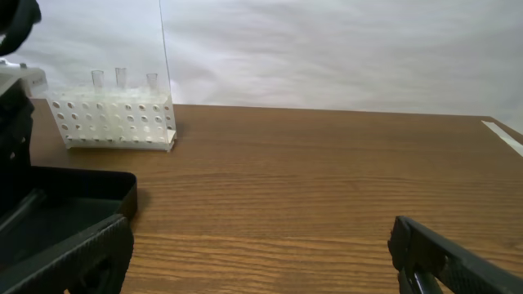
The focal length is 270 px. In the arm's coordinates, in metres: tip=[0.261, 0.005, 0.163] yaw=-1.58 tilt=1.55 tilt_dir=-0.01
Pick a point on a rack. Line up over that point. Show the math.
Rack: at (115, 122)
Going straight down, the gripper lands: below the picture
Gap right in the picture ≈ -0.230 m
Gap up in the picture ≈ 0.306 m
Picture right, in the arm's axes = (cos(yaw), sin(yaw)) = (cos(-1.58), sin(-1.58)) = (-0.009, -1.000)
Picture up, in the arm's axes = (-sin(yaw), cos(yaw)) = (1.000, -0.009)
Move = gap right * picture right + gap up * picture up = -0.230 * (-0.009, -1.000) + 0.306 * (1.000, -0.009) = (0.308, 0.227) m
Target = tip + move = (0.261, 0.005) + (0.308, 0.227) = (0.569, 0.232) m
Length of the move = sqrt(0.308^2 + 0.227^2) = 0.383 m
Lined up before moving (within 0.02 m)? 0.383 >= 0.02, so no
